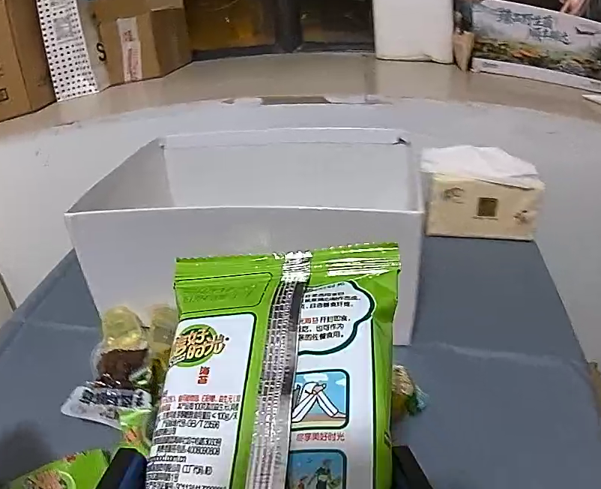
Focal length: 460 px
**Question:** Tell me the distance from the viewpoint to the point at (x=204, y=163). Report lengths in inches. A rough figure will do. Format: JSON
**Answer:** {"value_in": 21}

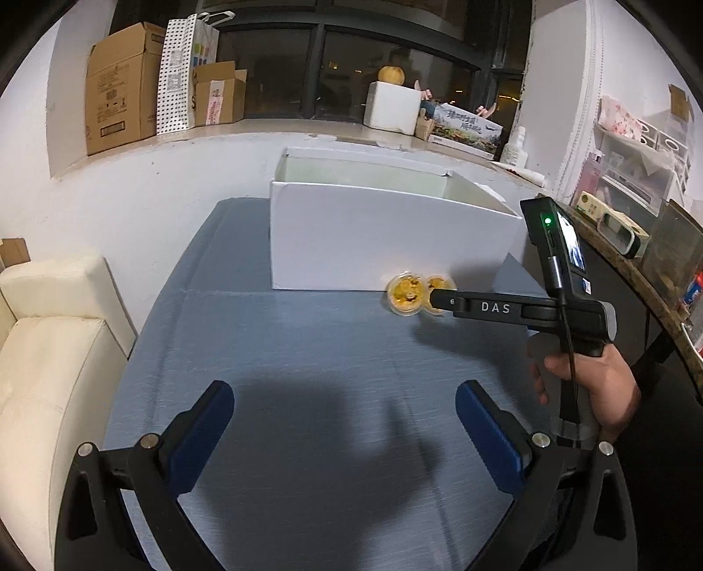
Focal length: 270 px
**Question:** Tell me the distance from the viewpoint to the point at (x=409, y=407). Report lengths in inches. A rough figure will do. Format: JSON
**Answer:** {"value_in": 8}

